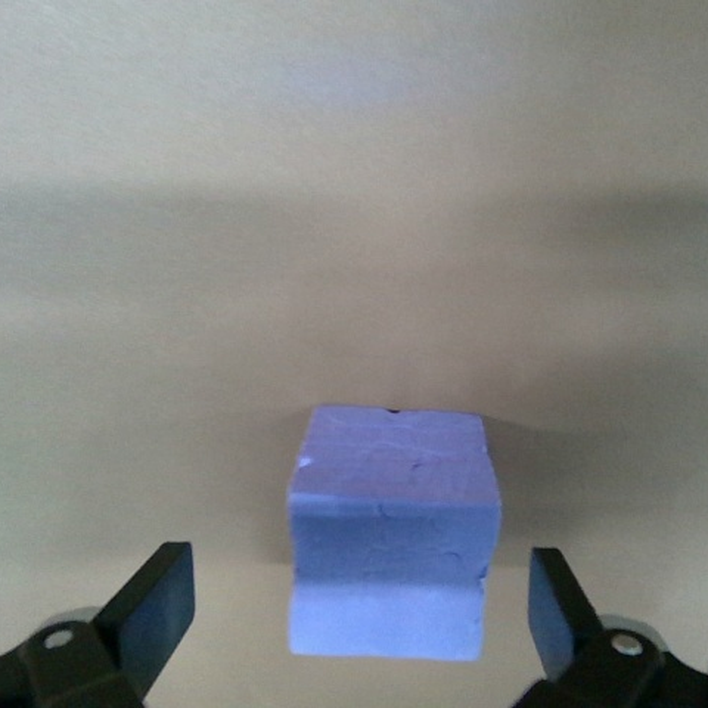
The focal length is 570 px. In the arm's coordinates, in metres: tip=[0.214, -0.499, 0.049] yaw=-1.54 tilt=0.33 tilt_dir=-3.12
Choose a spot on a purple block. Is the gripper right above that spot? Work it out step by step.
Purple block: at (394, 503)
Going straight down, the gripper lands at: (362, 576)
Offset right in the image ~ 0.010 m
Offset up in the image ~ 0.026 m
Image right, in the arm's axes = (cos(yaw), sin(yaw)) = (cos(-1.54), sin(-1.54)) = (0.031, -1.000)
Image up, in the arm's axes = (-sin(yaw), cos(yaw)) = (1.000, 0.031)
Move = offset right * image right + offset up * image up = 0.010 * (0.031, -1.000) + 0.026 * (1.000, 0.031) = (0.026, -0.009) m
New position = tip + move = (0.214, -0.499) + (0.026, -0.009) = (0.240, -0.508) m
Distance to move = sqrt(0.026**2 + (-0.009)**2) = 0.028 m
Lined up (within 0.02 m)? 0.028 >= 0.02, so no
